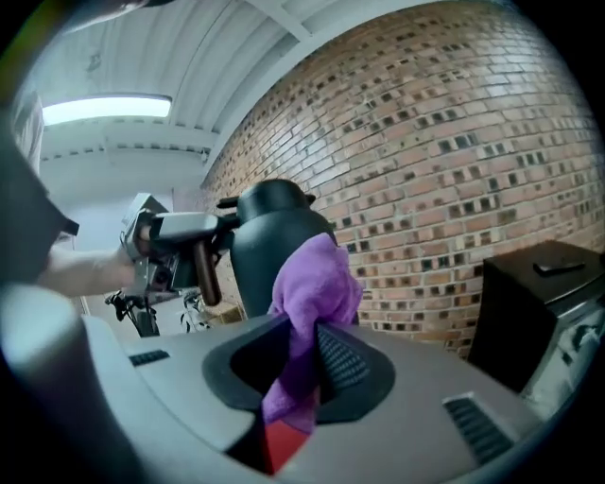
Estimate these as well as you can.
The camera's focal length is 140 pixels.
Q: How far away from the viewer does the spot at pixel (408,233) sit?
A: ~19.1 in
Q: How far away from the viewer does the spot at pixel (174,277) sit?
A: ~6.0 in
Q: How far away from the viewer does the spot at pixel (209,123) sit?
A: ~51.4 in
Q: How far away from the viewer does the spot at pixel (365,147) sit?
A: ~20.7 in
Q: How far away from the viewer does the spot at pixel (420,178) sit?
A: ~16.7 in
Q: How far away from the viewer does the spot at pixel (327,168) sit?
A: ~25.9 in
